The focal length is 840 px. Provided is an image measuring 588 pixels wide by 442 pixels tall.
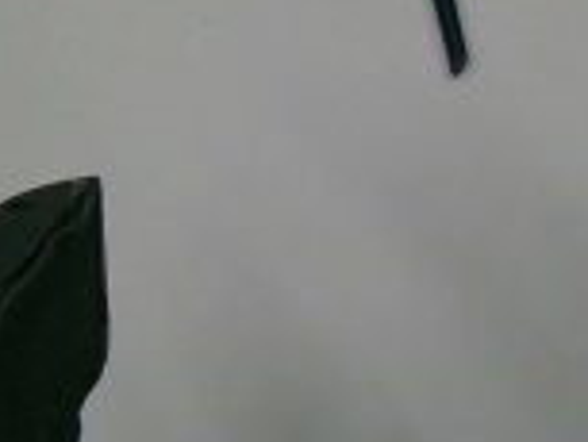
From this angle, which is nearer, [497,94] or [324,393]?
[324,393]

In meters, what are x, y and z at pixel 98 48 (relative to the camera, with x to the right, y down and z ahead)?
(-0.053, -0.048, 0.227)

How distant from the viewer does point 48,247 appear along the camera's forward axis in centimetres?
8.1

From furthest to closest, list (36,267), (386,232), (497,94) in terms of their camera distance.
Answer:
(497,94), (386,232), (36,267)

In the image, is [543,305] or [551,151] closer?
[543,305]

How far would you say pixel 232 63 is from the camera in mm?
217

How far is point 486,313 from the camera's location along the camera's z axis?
166 millimetres

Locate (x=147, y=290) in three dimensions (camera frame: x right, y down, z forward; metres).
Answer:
(-0.031, 0.014, 0.178)

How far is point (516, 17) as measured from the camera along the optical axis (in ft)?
0.711

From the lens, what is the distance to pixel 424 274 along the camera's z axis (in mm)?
173

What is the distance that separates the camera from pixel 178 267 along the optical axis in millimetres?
181

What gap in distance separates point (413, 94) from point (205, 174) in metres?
0.055

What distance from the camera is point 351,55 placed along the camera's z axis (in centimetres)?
21.4

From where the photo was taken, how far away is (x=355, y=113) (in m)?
0.202

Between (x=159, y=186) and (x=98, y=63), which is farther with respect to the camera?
(x=98, y=63)

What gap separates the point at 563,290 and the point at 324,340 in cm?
4.9

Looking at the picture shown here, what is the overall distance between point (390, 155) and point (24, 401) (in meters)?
0.130

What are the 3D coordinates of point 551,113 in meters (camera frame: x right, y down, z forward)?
(0.061, -0.026, 0.195)

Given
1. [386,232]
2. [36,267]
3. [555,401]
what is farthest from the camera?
[386,232]

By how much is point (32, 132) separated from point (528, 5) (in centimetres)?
13.3

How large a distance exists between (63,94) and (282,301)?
0.088m

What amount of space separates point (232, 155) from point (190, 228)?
0.073 feet

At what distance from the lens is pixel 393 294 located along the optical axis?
6.74 inches
